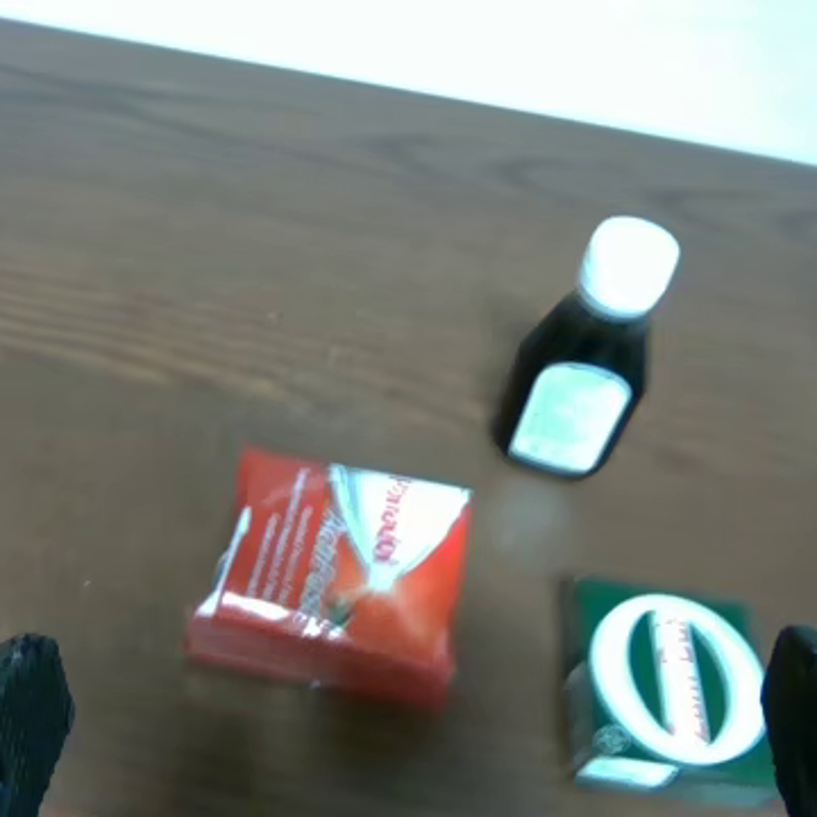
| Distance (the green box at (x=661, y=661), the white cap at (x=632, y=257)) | 0.136 m |
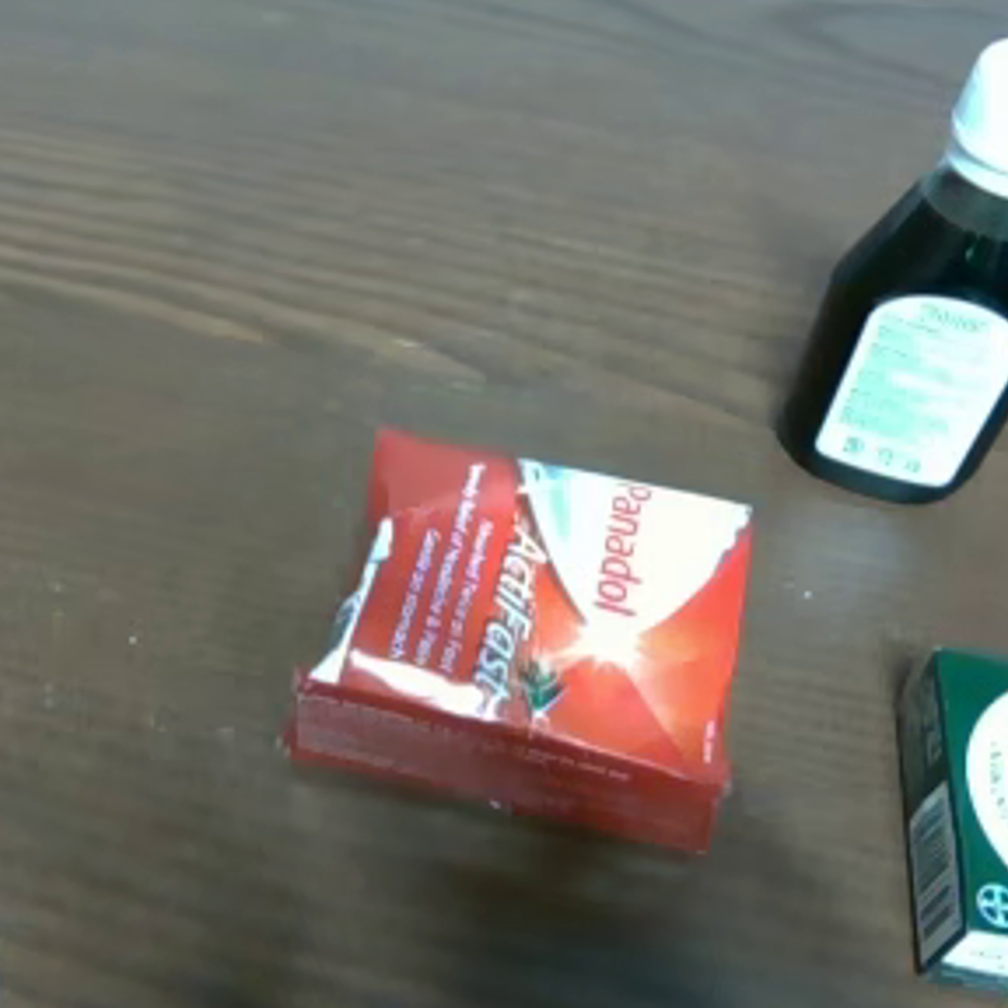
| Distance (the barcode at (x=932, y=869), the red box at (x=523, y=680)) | 0.088 m |
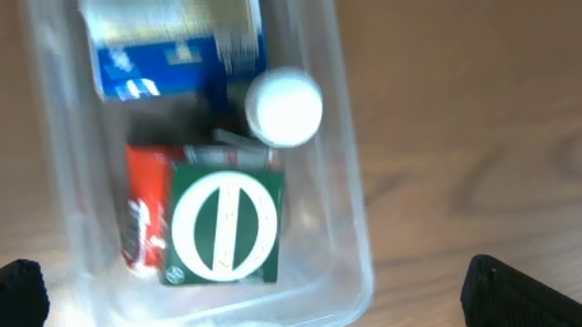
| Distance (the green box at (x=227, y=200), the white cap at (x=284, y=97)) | 0.072 m |
